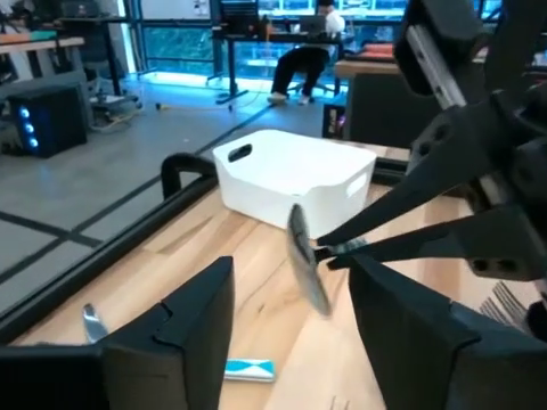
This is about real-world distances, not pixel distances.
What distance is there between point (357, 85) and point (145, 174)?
158.8 centimetres

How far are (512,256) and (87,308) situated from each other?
34.9 cm

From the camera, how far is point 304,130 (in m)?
3.404

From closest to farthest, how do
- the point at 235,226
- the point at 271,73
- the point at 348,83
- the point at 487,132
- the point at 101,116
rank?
the point at 487,132 → the point at 235,226 → the point at 348,83 → the point at 101,116 → the point at 271,73

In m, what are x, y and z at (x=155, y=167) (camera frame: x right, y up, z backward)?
(-0.871, 0.273, -2.686)

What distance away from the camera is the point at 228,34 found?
3.795m

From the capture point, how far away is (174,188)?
0.606 m

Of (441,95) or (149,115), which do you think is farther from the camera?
(149,115)

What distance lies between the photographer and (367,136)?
5.835 ft

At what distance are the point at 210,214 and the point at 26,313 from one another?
247 millimetres

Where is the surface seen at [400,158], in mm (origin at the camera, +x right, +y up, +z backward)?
(227, 83, -675)

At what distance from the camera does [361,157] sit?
496mm

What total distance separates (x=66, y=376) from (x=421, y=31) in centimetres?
19.0

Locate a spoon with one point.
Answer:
[303,261]

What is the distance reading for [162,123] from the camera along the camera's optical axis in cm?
364.3

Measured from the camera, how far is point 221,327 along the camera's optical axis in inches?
3.30

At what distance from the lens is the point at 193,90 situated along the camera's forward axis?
4602mm

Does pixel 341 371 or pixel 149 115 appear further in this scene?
pixel 149 115
